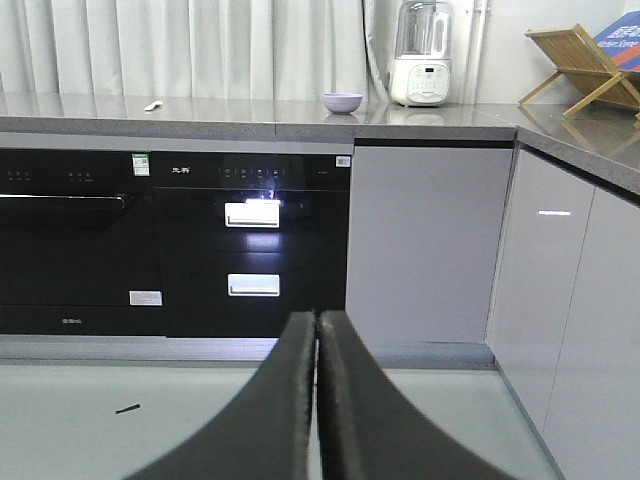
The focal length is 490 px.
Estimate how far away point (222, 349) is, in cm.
168.4
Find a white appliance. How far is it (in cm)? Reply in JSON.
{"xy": [421, 60], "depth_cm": 175.7}
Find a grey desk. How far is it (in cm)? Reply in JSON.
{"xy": [240, 126], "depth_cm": 140.6}
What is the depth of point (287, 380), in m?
0.085
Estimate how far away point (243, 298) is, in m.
1.609
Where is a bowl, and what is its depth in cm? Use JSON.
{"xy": [342, 101], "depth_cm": 155.7}
